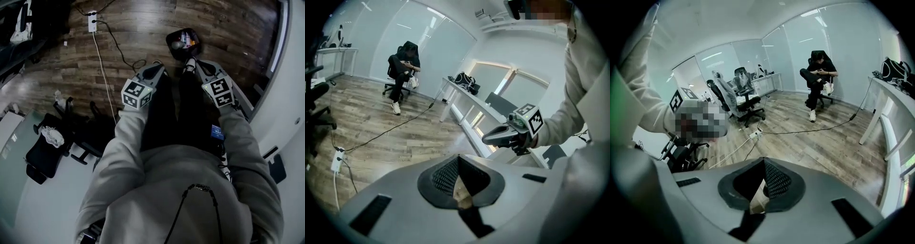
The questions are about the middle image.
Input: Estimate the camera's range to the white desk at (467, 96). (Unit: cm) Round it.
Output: roughly 89 centimetres
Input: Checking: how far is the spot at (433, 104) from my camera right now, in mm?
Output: roughly 1942 millimetres
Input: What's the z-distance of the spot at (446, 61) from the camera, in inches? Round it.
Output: roughly 69 inches
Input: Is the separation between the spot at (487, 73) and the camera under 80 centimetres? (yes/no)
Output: no
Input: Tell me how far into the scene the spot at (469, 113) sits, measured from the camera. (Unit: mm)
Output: roughly 1931 millimetres
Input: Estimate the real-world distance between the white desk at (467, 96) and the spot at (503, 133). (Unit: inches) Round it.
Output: roughly 31 inches
